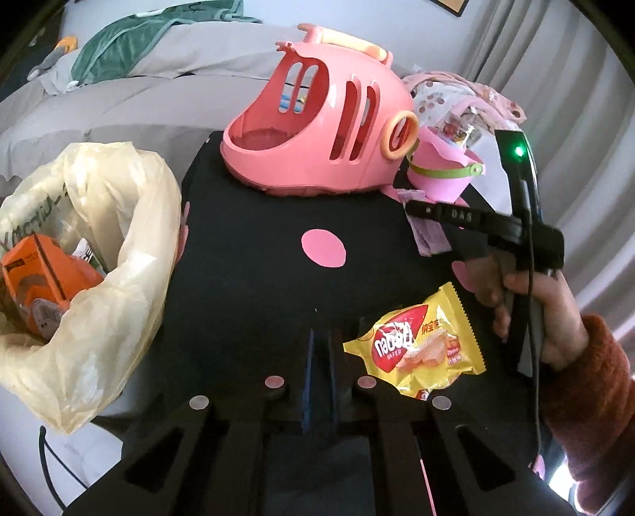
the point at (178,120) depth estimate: 0.440 m.
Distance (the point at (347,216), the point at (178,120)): 0.523 m.
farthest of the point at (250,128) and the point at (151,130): The point at (151,130).
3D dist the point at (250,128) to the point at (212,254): 0.193 m.
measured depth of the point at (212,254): 0.166 m.
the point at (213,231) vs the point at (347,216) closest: The point at (213,231).
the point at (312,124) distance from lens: 0.168 m.
